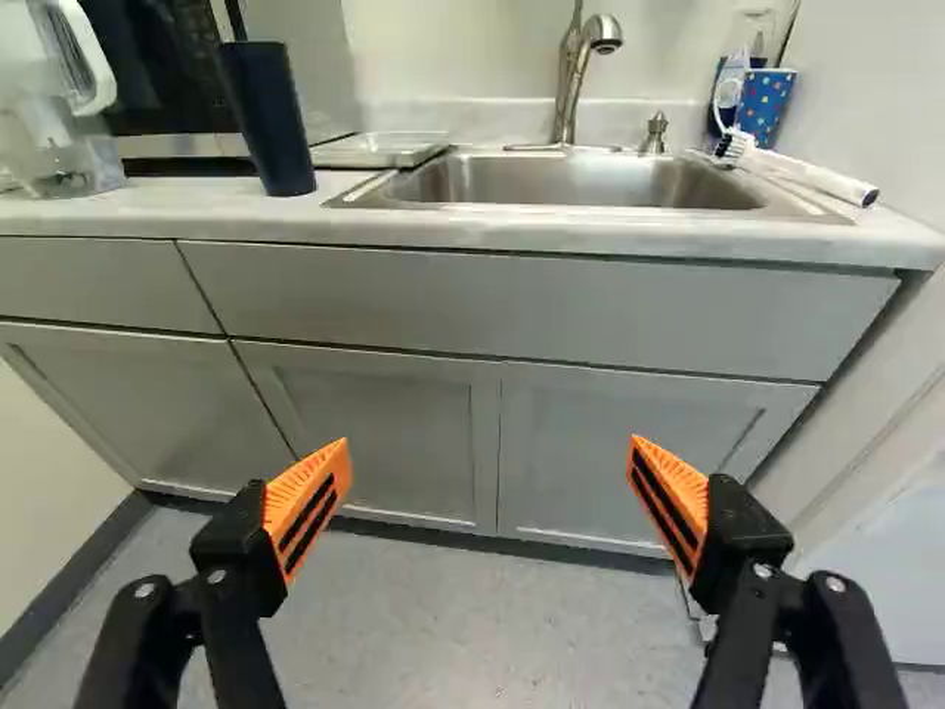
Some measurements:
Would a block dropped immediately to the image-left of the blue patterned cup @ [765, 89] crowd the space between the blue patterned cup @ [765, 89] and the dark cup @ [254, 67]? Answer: yes
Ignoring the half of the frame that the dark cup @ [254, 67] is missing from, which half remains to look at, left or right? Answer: left
